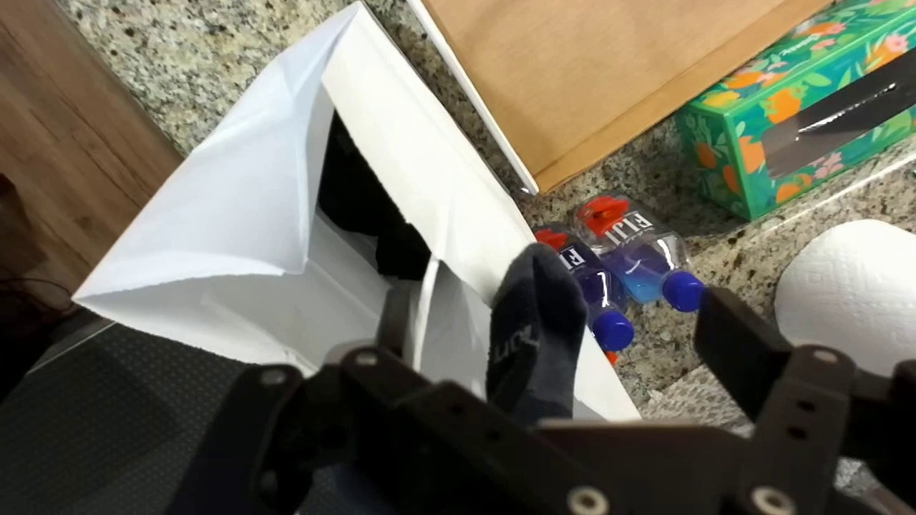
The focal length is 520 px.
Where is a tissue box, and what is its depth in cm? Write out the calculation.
Position in the image: (812, 108)
Opposite edges: (777, 41), (847, 167)
Size in pixels = √((847 - 777)² + (167 - 41)²) = 144 px
True size ≈ 13.7 cm
Distance = focal length × true size / size in pixels = 520 × 13.7 / 144 = 49.5 cm
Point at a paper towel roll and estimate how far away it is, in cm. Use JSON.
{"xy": [847, 281], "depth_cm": 46.0}
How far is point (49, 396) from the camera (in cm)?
149.2
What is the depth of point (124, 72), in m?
0.439
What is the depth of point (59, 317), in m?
1.405
